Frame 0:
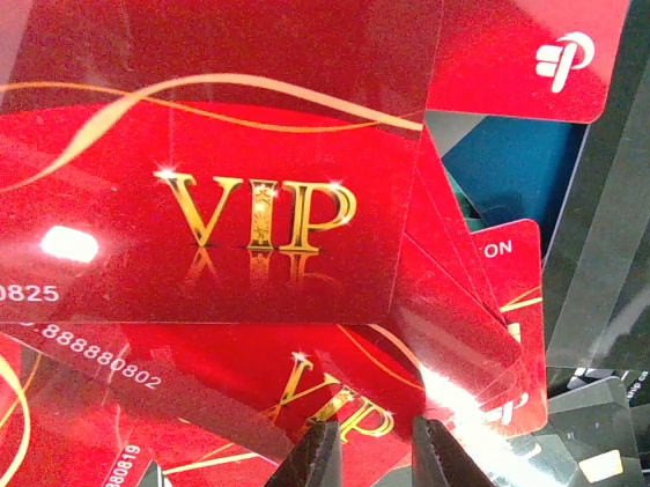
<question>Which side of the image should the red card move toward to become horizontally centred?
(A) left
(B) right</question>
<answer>(A)</answer>
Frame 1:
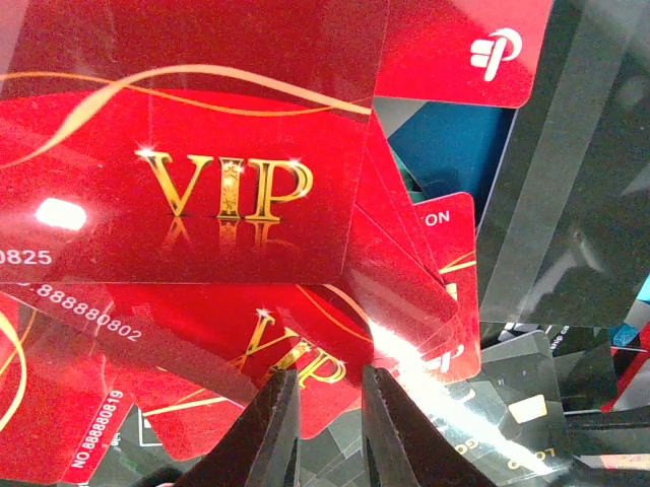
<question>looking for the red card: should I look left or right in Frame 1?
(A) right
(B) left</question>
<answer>(A)</answer>
